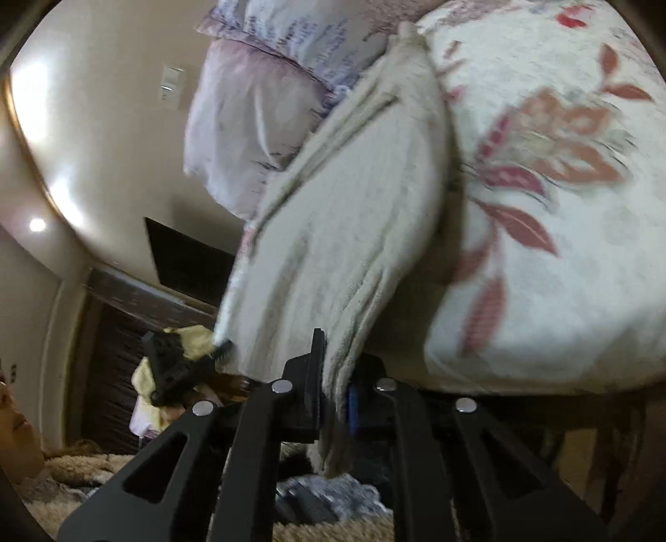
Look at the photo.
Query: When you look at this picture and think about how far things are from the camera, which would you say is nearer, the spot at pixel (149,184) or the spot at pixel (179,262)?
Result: spot at pixel (149,184)
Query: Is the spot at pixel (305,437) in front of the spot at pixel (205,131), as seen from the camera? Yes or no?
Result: yes
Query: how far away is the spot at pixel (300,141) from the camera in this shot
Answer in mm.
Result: 500
